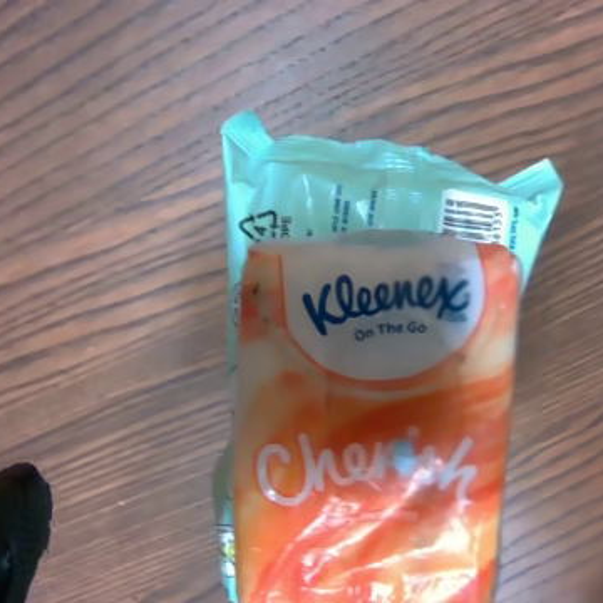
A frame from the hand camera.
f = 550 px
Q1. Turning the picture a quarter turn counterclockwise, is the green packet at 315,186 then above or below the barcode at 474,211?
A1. below

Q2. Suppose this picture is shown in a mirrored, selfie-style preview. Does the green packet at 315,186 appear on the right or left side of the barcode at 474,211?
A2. right

